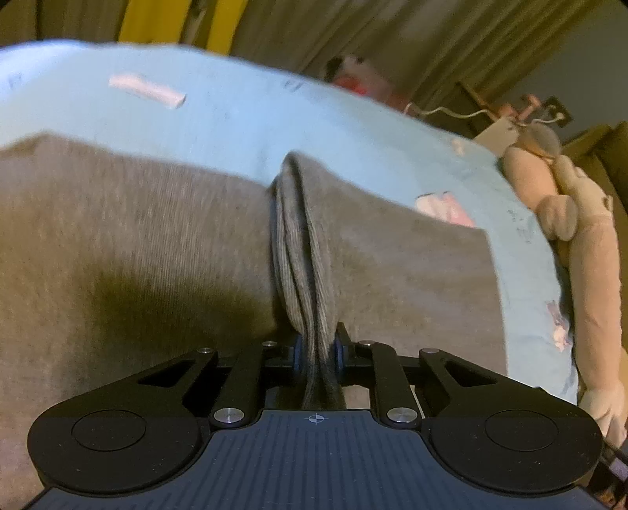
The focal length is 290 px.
1. What's the range from the camera to the spot at (x=523, y=144) in mm?
600 millimetres or so.
2. Is the spot at (x=481, y=123) further away from the camera than the spot at (x=155, y=40)? Write 1 for yes and 0 for no.
1
3. Determine whether the spot at (x=494, y=169) is positioned farther from the camera than the spot at (x=393, y=460). Write 1 for yes and 0 for no.
1
4. The spot at (x=501, y=228) is how far from the camera in mm?
About 420 millimetres.
5. How far does the spot at (x=504, y=97) lie from the point of view of this shot in mm?
Around 1272 millimetres.
